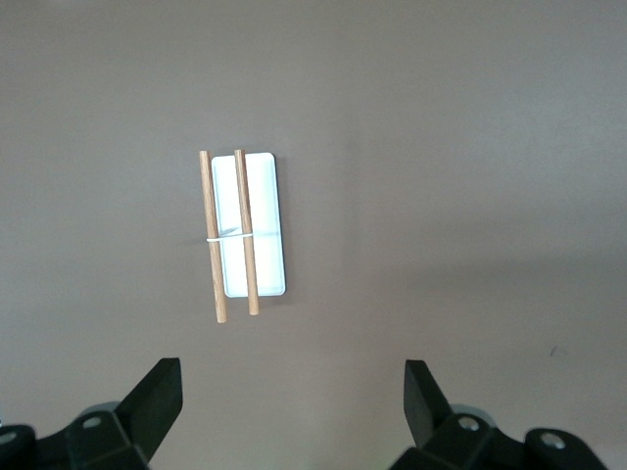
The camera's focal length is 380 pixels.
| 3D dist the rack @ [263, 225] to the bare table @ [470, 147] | 0.36 meters |
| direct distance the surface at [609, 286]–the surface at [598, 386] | 0.17 meters |
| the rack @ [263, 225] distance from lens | 0.64 meters |
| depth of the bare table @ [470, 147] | 0.61 meters |
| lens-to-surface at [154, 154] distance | 0.65 meters |
